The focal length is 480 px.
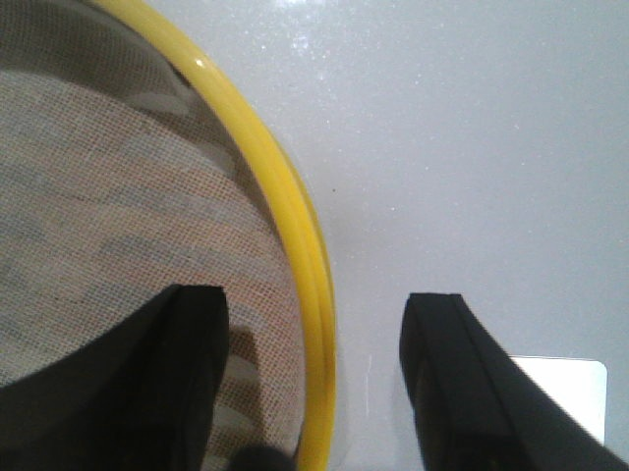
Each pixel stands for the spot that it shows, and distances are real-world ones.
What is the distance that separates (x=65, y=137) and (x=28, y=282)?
0.046 metres

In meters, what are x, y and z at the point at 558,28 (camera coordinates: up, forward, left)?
(0.066, 0.174, -0.087)

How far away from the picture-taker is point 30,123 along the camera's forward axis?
151mm

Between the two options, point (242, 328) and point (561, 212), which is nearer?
point (242, 328)

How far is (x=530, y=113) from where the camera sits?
17.4 centimetres

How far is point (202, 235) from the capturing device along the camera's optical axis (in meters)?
0.149

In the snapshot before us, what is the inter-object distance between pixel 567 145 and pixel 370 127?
0.070m

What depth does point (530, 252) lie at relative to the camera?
172 mm

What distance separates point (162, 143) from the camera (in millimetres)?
149

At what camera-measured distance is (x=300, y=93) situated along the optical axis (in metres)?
0.176

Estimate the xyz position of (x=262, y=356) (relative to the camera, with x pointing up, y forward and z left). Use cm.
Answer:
(-4.4, 14.8, 1.6)

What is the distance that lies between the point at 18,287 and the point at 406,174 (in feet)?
0.436

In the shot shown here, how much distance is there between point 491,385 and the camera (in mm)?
81

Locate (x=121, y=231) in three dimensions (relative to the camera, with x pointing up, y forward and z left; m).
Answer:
(-0.005, 0.150, 0.060)

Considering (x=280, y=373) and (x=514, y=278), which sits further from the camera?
(x=514, y=278)

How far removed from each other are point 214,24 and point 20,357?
12.9 centimetres

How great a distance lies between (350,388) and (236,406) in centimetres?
4.4

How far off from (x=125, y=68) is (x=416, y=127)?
99mm

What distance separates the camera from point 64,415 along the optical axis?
6.5 cm

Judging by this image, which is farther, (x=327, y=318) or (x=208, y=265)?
(x=208, y=265)

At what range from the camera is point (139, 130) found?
149 millimetres

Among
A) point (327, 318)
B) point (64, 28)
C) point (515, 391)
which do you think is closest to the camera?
point (515, 391)

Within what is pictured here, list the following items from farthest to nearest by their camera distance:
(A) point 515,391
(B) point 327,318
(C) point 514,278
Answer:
(C) point 514,278 > (B) point 327,318 > (A) point 515,391
